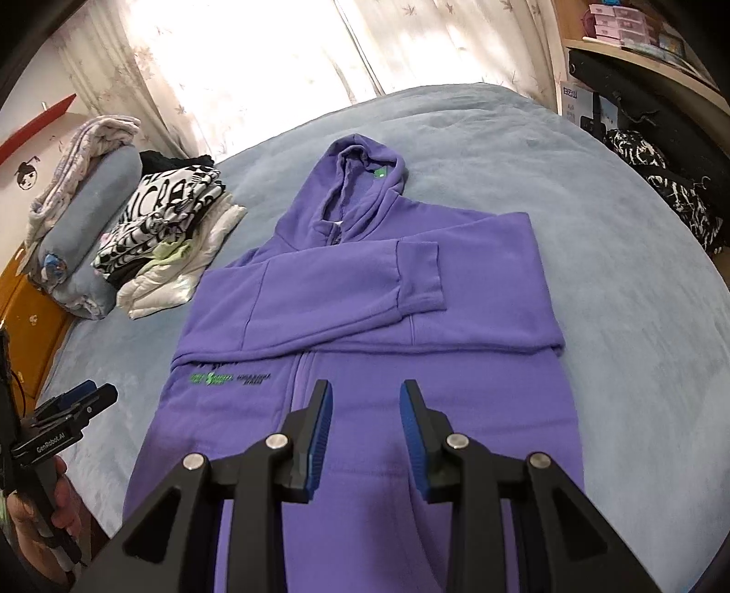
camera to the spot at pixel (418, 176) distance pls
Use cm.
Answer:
about 45.9 cm
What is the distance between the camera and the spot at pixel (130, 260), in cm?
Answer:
about 43.4 cm
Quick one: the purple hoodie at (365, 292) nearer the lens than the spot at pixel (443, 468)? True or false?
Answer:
false
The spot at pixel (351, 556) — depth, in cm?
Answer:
about 13.5 cm
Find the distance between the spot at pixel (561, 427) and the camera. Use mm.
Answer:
about 158 mm
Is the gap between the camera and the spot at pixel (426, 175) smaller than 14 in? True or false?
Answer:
false
